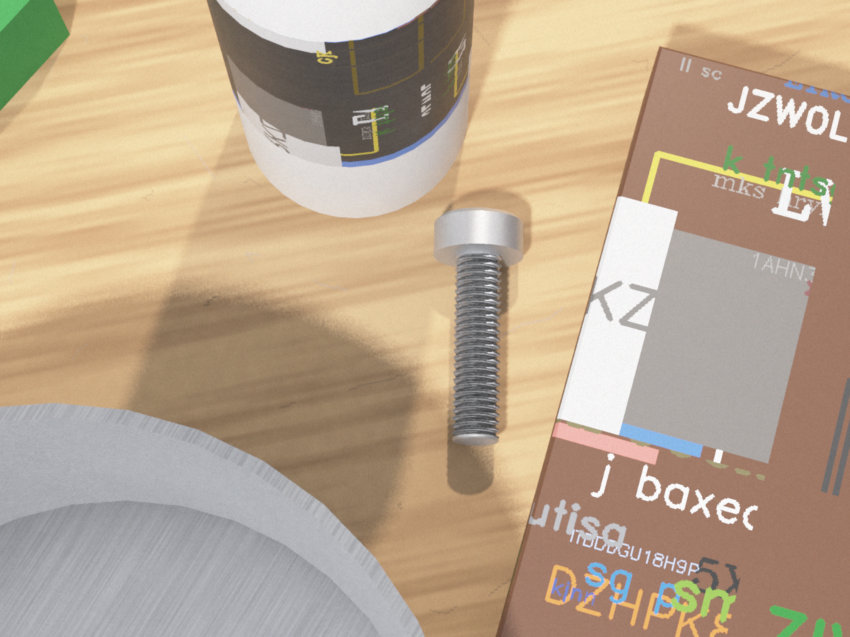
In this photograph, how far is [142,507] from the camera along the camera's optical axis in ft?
1.475

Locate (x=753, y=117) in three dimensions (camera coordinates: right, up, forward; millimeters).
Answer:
(80, 49, 439)

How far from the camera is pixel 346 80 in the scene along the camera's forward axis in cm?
38.1

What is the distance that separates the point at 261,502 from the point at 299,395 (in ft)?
0.225

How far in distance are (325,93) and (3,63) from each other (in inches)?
4.59

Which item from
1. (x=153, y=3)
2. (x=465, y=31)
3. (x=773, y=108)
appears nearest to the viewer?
(x=465, y=31)

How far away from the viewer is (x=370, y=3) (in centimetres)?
34.7

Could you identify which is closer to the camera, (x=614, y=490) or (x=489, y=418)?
(x=614, y=490)

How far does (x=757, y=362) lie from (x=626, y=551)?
2.15 inches

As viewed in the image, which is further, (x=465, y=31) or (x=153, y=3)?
(x=153, y=3)

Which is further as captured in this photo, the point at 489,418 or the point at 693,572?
the point at 489,418

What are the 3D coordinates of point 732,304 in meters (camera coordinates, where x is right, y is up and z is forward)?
(0.073, 0.003, 0.427)

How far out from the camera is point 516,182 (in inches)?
18.70

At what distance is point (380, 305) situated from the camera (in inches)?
18.37

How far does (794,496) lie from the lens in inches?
16.35

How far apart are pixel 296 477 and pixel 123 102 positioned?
112mm

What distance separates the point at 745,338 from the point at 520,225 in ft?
0.216

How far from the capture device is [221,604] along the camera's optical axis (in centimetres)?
44.3

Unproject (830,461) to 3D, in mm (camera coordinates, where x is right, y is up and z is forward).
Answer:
(94, -33, 417)

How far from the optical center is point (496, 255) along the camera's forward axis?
45.4 centimetres

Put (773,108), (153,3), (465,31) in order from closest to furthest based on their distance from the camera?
(465,31), (773,108), (153,3)

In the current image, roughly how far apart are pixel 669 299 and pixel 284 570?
116mm

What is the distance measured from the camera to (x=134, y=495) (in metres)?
0.442
